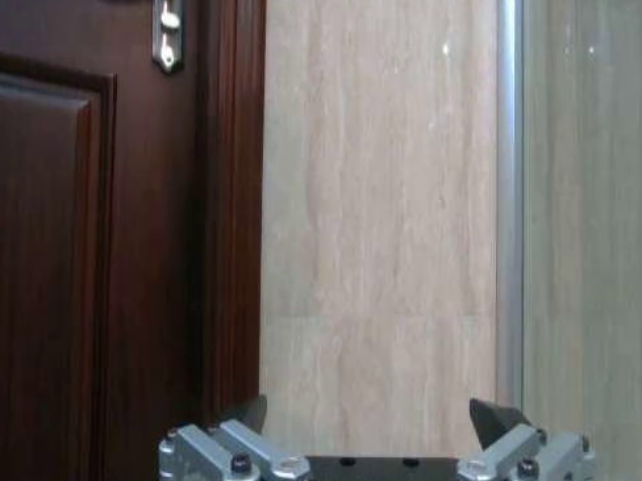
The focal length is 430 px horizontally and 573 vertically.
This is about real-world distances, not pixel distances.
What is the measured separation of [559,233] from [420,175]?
31.9cm

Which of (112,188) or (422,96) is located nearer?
(112,188)

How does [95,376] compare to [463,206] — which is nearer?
[95,376]

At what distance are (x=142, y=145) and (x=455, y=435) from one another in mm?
629

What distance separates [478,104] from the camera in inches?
32.26

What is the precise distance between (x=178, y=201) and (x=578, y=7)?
84.5cm

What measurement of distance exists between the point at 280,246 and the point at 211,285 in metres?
0.11

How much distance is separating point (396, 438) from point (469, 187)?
37.1 cm

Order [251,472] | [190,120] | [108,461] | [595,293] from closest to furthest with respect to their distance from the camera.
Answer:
[251,472], [108,461], [190,120], [595,293]

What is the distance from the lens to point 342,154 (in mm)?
687

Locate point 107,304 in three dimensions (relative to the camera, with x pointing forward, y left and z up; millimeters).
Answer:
(624, 302, -68)

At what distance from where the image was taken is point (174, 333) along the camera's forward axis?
0.65 m

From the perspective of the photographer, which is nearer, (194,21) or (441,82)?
(194,21)

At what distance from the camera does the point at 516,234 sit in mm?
789

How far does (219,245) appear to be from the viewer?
593mm

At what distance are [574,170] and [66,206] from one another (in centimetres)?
89.8

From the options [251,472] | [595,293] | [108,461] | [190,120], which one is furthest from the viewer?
[595,293]

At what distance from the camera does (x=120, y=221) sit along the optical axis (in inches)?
25.07

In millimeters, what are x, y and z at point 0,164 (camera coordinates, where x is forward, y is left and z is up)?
(583, 414, 73)

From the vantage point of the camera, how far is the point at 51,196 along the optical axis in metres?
0.60

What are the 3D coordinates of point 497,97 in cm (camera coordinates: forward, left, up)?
(83.9, -35.4, 21.4)

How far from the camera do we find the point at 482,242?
0.80m

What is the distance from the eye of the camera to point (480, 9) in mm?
842
